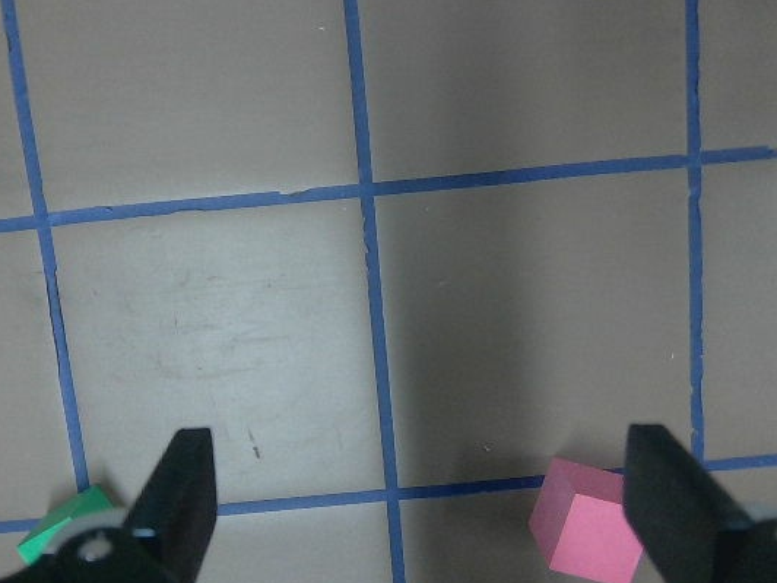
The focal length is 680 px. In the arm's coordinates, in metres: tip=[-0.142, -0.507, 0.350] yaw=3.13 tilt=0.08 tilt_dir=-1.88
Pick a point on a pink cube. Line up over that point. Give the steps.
Pink cube: pixel (586, 539)
Where the gripper would land: (385, 263)
Error right in the picture ~ 0.140 m
Error up in the picture ~ -0.193 m
Picture right, in the arm's axes = (cos(yaw), sin(yaw)) = (cos(3.13), sin(3.13)) = (-1.000, 0.012)
Picture up, in the arm's axes = (-sin(yaw), cos(yaw)) = (-0.012, -1.000)
Move = error right * picture right + error up * picture up = 0.140 * (-1.000, 0.012) + (-0.193) * (-0.012, -1.000) = (-0.138, 0.195) m
Goal = tip + move = (-0.142, -0.507) + (-0.138, 0.195) = (-0.280, -0.312) m
Length of the move = sqrt((-0.138)**2 + 0.195**2) = 0.239 m
Lined up to begin with (within 0.02 m)? 0.239 >= 0.02, so no
